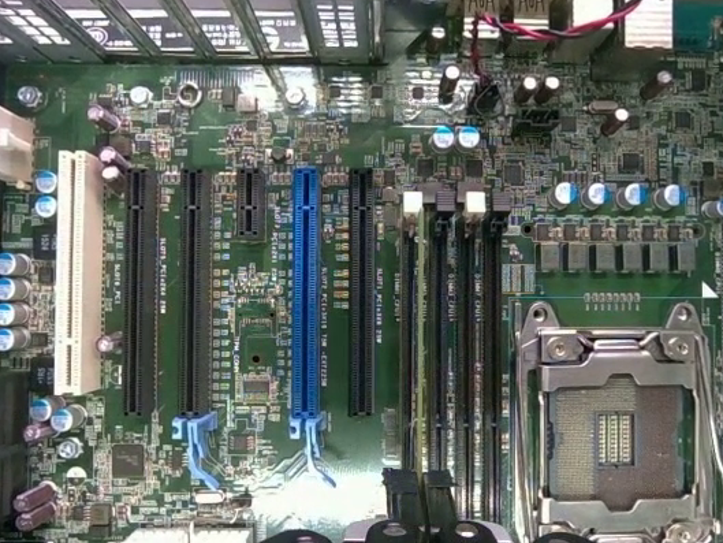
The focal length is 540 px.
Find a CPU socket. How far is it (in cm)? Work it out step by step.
Pixel: (617, 454)
Opposite edges: (512, 437), (717, 439)
Apparent size = √((717 - 512)² + (439 - 437)²) = 205 px
Actual size ≈ 7.8 cm
Distance = focal length × actual size / apparent size = 540 × 7.8 / 205 = 20.5 cm
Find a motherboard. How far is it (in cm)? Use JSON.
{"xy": [304, 286], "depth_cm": 19.9}
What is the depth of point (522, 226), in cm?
20.8
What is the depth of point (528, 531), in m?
0.202
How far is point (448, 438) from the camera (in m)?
0.203
